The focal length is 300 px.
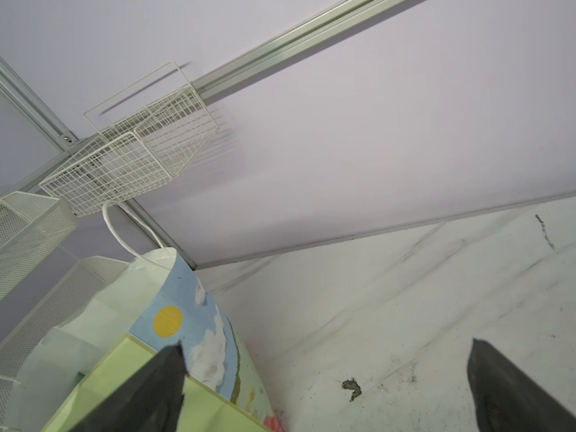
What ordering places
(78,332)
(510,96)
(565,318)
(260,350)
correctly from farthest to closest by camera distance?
(260,350) → (78,332) → (510,96) → (565,318)

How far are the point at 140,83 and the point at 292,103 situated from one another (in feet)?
0.944

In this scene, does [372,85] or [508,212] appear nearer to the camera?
[372,85]

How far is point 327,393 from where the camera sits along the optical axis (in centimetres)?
45.5

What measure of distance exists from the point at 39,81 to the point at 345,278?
2.342ft

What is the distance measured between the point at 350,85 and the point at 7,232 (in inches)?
26.01

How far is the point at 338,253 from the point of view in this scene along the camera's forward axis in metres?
0.634

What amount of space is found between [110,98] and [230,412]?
0.560 m

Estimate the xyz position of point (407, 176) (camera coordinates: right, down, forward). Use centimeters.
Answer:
(22.6, -7.0, 53.0)

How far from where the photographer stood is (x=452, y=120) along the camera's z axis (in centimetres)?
43.9

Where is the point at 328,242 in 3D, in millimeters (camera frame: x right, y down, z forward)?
(97, 54, 684)

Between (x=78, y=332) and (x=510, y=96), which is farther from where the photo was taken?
(x=78, y=332)

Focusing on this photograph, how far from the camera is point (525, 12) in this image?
1.061 ft

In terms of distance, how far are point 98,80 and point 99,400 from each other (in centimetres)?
51.8

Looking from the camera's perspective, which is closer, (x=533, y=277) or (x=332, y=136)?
(x=533, y=277)

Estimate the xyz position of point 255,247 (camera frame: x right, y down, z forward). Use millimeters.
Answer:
(-81, 73, 803)

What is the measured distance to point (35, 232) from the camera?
52.6 cm

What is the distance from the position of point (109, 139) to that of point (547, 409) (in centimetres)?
73.6

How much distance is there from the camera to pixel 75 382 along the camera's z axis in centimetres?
45.0

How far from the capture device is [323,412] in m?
0.441

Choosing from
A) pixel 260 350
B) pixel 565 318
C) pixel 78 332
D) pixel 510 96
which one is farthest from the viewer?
pixel 260 350

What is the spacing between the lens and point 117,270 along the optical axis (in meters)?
0.677

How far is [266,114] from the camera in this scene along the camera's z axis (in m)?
0.534
